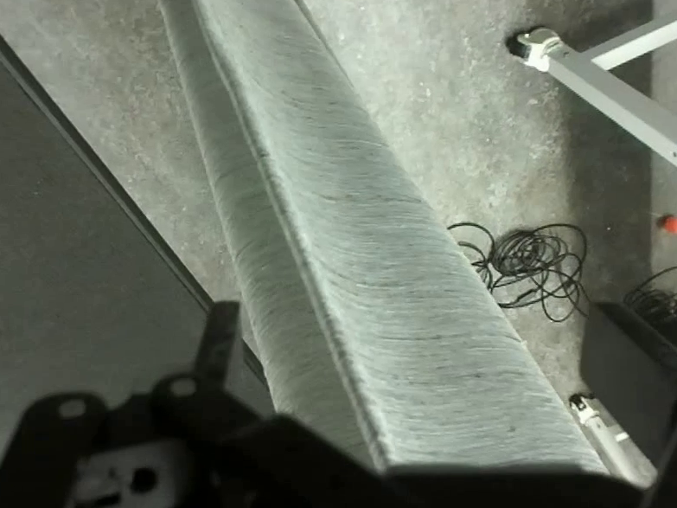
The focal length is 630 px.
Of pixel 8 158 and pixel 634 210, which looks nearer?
pixel 8 158

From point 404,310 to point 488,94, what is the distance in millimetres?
1295

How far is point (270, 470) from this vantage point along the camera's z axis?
0.087m

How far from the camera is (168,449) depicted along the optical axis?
111 mm

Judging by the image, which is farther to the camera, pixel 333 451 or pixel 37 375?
pixel 37 375

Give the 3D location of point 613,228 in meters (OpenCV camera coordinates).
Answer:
(0.809, -0.078, 1.954)

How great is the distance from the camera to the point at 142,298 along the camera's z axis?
5.490ft

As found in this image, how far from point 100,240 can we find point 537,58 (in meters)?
1.108

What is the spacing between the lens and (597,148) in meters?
1.745

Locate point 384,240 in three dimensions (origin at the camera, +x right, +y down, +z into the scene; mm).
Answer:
(29, -9, 422)

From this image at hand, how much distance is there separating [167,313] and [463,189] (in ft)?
2.873

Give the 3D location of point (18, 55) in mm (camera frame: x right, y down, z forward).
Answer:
(-621, -385, 1179)

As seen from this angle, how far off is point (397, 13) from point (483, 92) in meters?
0.306

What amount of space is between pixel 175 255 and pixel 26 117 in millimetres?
503

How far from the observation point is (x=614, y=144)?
175.2cm

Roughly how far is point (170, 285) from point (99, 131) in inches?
19.12

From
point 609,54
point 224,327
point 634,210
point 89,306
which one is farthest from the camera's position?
point 634,210

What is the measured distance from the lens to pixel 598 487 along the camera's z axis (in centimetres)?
9.6

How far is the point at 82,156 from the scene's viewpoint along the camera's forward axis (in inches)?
53.20

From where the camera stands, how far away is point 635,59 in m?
1.585

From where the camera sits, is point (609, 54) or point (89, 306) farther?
point (89, 306)

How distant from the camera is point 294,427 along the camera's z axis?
0.315ft

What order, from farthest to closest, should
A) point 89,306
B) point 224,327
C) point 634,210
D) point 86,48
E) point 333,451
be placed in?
point 634,210
point 89,306
point 86,48
point 224,327
point 333,451
